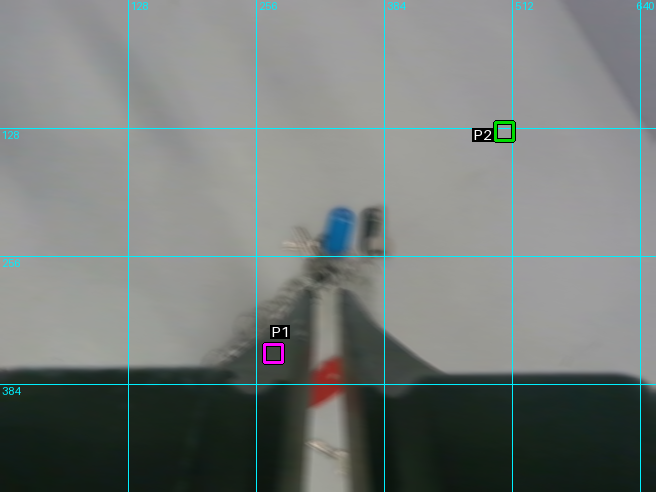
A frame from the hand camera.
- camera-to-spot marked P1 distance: 3 in
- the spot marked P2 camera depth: 18 in
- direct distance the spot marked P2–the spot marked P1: 18 in
